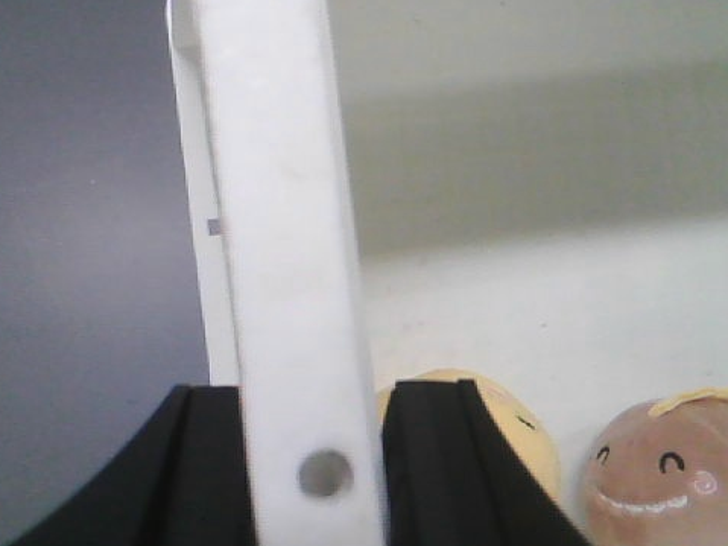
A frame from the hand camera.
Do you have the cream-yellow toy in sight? Yep.
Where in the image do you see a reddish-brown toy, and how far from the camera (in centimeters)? (x=707, y=498), 35.3 centimeters
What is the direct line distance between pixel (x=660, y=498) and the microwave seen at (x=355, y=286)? I don't see the microwave anywhere in the frame.
